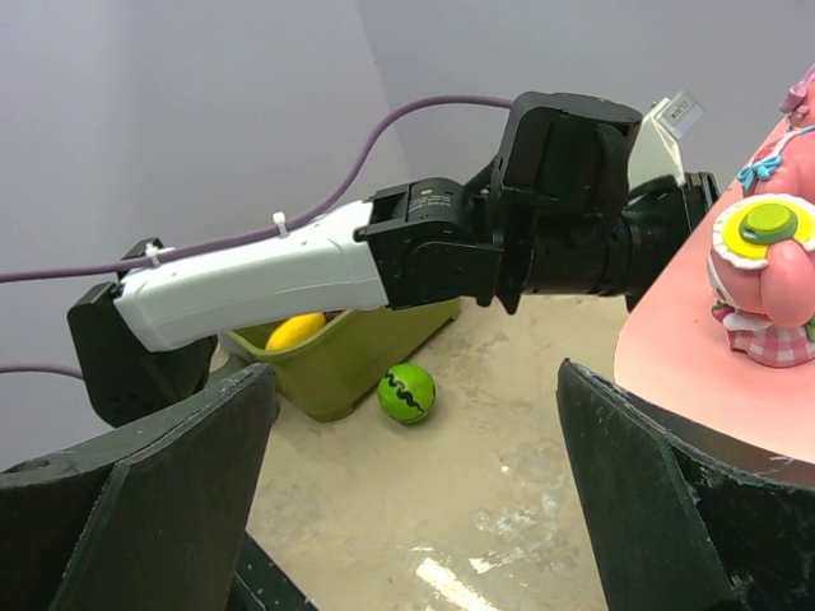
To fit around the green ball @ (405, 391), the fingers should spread 79 mm.
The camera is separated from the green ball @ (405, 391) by 676 mm.
